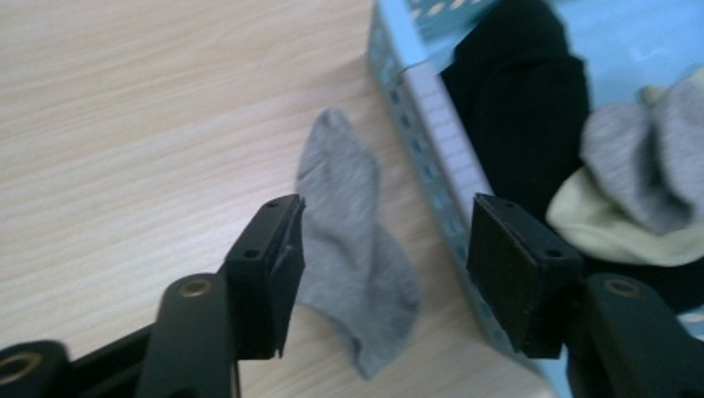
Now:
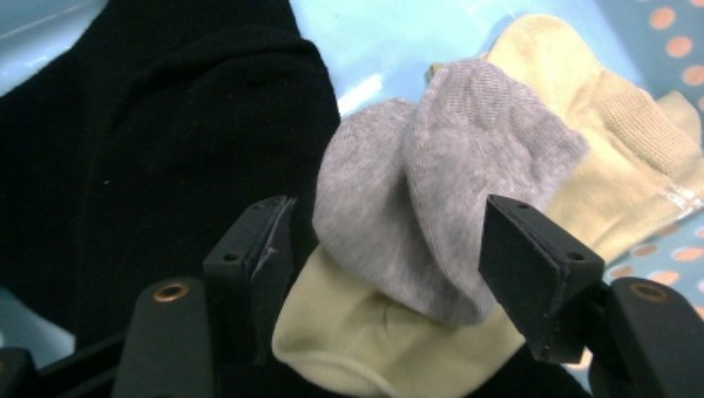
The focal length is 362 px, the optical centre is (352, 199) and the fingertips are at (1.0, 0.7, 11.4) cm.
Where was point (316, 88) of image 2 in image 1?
[582, 85]
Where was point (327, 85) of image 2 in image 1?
[585, 86]
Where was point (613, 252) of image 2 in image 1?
out of view
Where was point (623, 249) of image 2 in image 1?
out of view
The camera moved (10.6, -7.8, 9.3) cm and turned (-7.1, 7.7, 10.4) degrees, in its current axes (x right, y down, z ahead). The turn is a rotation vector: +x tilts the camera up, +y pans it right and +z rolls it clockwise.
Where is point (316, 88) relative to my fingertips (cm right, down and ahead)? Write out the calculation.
Match in image 1: (582, 85)
Lens distortion: small
Corrected for the turn = (582, 85) rotated by (7.1, -7.7, -10.4) degrees = (502, 8)
Shift in x = 502 − 316 = 186 px
Pixels from centre = 502 − 352 = 150 px
Depth = (focal length × move right − pixels from centre × move ahead) ÷ shift = (362 × 10.6 − 150 × 9.3) ÷ 186 = (3837.2 − 1395) ÷ 186 = 2442.2 ÷ 186 = 13.1 cm
Right of the camera = (x − centre x) × depth ÷ focal length = (316 − 352) × 13.1 ÷ 362 = -1.3 cm
Down from the camera = (y − centre y) × depth ÷ focal length = (88 − 199) × 13.1 ÷ 362 = -4.0 cm
From the fingertips = (right, down, depth) − fingertips = (-1.3, -4.0, 13.1) − (1.0, 0.7, 11.4) = (-2.3, -4.7, 1.7) cm
Would closing now pinch that exact spot? no
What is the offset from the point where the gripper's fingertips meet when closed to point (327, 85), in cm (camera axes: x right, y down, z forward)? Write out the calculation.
Match in image 1: (585, 86)
Lens distortion: small
Corrected for the turn = (585, 86) rotated by (7.1, -7.7, -10.4) degrees = (505, 9)
Shift in x = 505 − 327 = 178 px
Pixels from centre = 505 − 352 = 153 px
Depth = (focal length × move right − pixels from centre × move ahead) ÷ shift = (362 × 10.6 − 153 × 9.3) ÷ 178 = (3837.2 − 1422.9) ÷ 178 = 2414.3 ÷ 178 = 13.6 cm
Right of the camera = (x − centre x) × depth ÷ focal length = (327 − 352) × 13.6 ÷ 362 = -0.9 cm
Down from the camera = (y − centre y) × depth ÷ focal length = (85 − 199) × 13.6 ÷ 362 = -4.3 cm
From the fingertips = (right, down, depth) − fingertips = (-0.9, -4.3, 13.6) − (1.0, 0.7, 11.4) = (-1.9, -5.0, 2.2) cm
Would closing now pinch that exact spot? no
